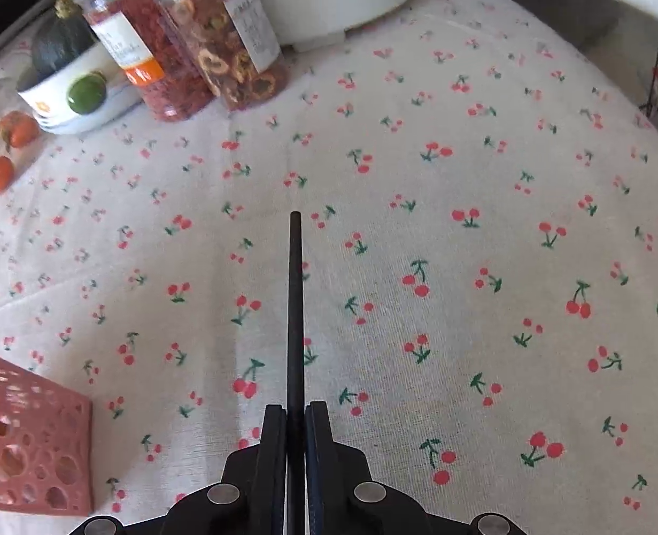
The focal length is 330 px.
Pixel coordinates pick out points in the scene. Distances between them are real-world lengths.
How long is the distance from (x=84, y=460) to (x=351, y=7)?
1.119 feet

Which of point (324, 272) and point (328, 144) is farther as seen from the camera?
point (328, 144)

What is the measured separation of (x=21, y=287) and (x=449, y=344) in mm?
294

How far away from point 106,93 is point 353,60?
182 millimetres

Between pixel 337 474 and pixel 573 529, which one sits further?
pixel 573 529

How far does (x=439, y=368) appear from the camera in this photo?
5.99 inches

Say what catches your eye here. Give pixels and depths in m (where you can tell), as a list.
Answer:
- cherry-print table [480,269]: 0.169 m
- black chopstick [296,300]
- jars [183,58]: 0.237 m

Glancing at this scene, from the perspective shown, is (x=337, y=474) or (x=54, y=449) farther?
(x=54, y=449)

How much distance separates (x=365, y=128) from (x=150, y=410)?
19.5 cm

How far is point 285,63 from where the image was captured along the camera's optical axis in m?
0.26

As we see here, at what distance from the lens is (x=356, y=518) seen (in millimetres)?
69

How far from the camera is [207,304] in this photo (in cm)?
19.1

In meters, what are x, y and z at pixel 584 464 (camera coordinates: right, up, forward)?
(0.103, -0.073, 0.117)

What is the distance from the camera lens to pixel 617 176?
174mm

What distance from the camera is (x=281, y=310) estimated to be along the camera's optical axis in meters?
0.18

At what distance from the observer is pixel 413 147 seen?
0.694ft

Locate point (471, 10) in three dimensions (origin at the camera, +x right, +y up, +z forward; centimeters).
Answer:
(12.6, 22.3, 27.4)

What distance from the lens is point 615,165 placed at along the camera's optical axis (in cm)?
17.7
